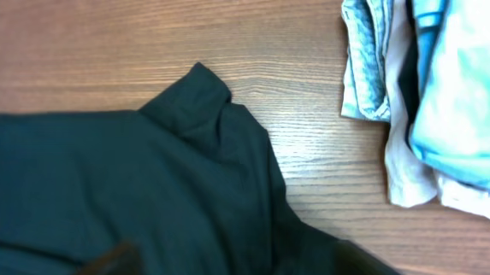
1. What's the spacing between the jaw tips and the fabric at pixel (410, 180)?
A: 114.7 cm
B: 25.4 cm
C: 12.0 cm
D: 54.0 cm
B: 25.4 cm
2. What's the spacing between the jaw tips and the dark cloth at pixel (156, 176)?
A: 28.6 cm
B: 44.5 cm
A: 28.6 cm
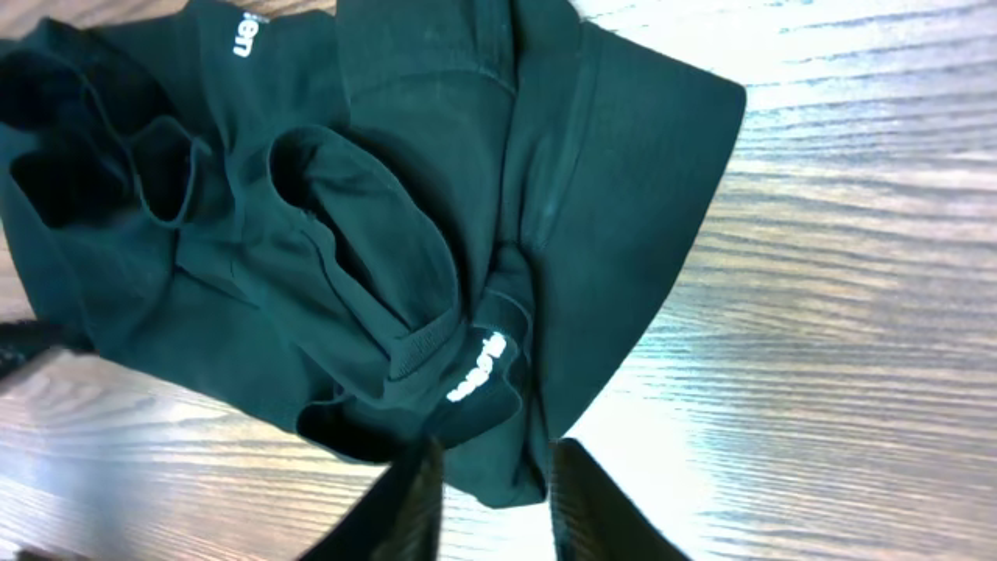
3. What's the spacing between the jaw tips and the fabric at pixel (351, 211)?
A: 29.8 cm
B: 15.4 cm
B: 15.4 cm
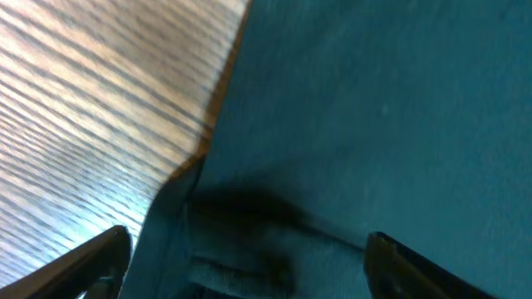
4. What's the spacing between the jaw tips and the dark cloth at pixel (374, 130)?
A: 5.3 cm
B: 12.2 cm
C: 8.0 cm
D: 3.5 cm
C: 8.0 cm
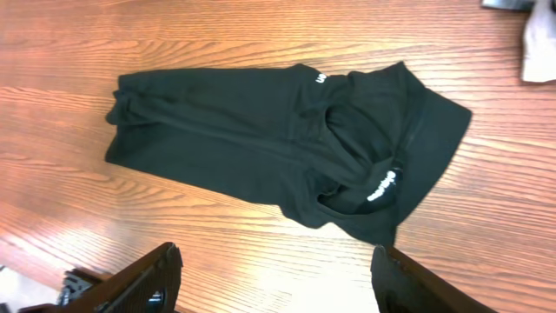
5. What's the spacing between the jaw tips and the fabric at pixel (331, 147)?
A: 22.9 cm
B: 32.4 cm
B: 32.4 cm
